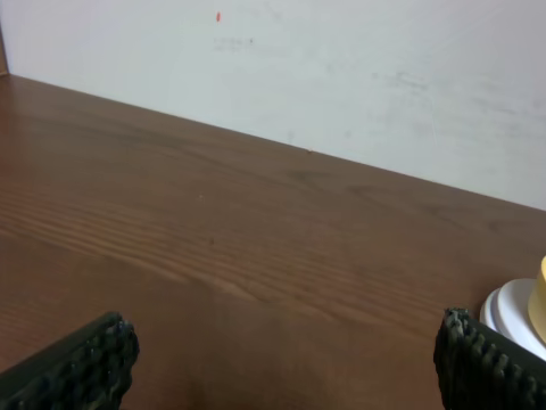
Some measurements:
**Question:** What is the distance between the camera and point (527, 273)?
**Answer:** Approximately 427 mm.

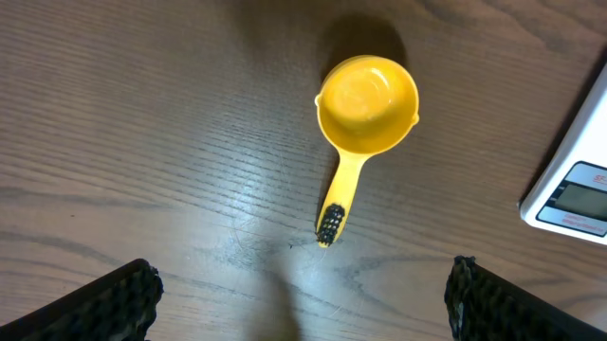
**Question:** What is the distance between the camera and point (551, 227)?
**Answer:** Approximately 252 mm.

